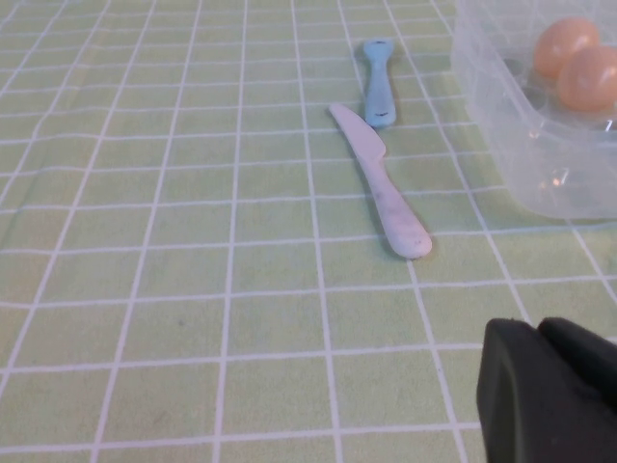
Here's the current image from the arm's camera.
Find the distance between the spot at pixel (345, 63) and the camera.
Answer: 487 mm.
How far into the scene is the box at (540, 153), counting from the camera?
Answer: 296 mm.
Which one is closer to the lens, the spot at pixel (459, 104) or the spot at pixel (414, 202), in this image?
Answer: The spot at pixel (414, 202).
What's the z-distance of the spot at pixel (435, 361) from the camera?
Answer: 259 mm.
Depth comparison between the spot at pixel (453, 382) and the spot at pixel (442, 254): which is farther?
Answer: The spot at pixel (442, 254).
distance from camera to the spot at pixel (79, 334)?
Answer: 278 mm.
